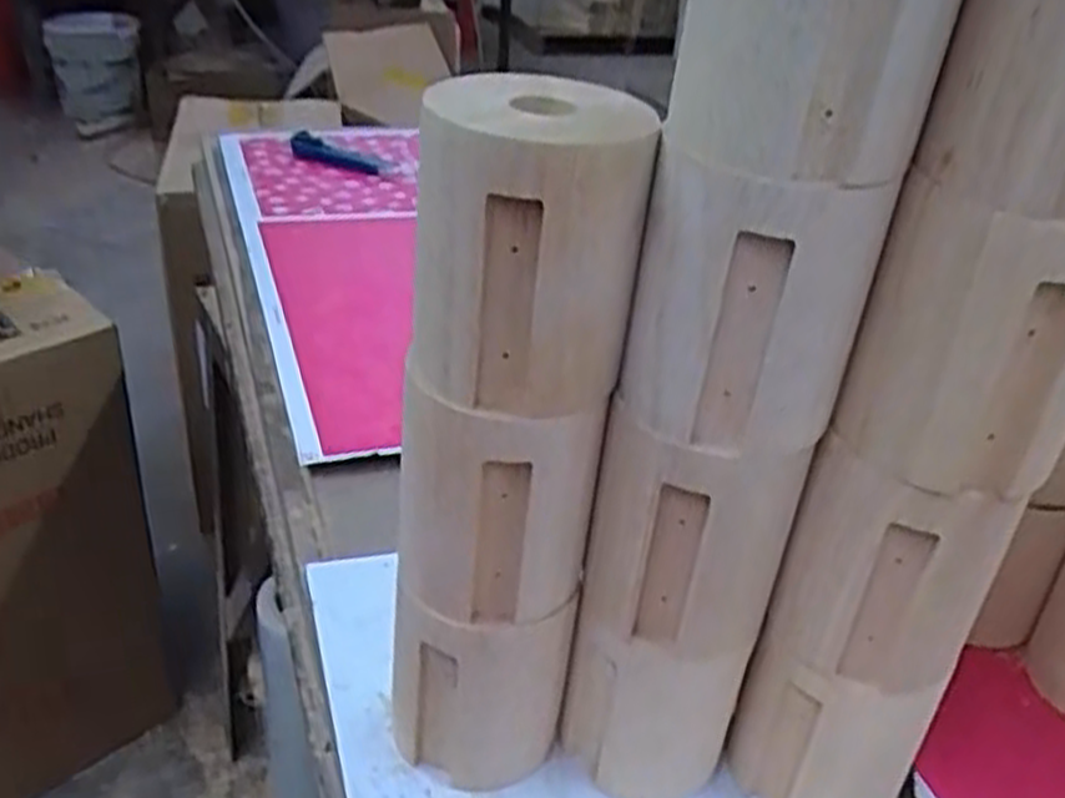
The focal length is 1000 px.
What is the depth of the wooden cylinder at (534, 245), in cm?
36.2
